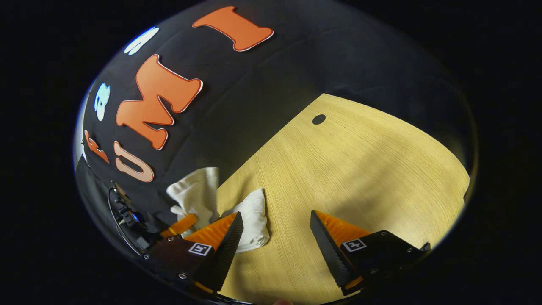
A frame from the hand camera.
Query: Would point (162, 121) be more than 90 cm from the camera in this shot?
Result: No.
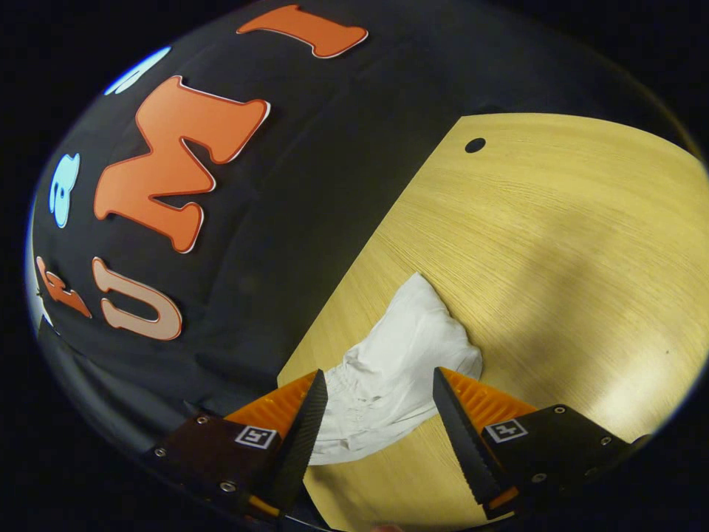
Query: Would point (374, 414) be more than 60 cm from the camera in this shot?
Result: No.
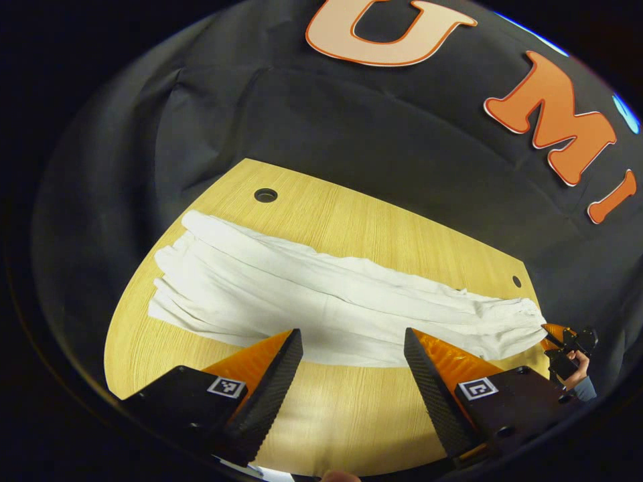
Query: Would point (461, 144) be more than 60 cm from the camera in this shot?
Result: No.
